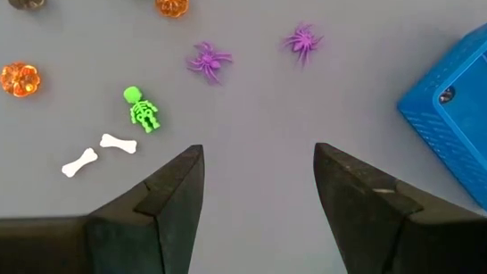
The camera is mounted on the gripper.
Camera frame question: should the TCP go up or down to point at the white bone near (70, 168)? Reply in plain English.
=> The gripper should go down.
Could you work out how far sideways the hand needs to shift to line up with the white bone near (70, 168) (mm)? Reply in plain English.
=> 125 millimetres left, more or less.
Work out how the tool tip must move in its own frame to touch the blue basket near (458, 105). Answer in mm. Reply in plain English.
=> Shift 179 millimetres right, 22 millimetres down and 131 millimetres forward.
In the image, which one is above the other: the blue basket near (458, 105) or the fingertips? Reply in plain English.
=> The blue basket near (458, 105) appears above the fingertips in the image.
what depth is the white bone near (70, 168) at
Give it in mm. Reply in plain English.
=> Around 203 millimetres.
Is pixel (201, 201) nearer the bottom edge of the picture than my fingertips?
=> Yes.
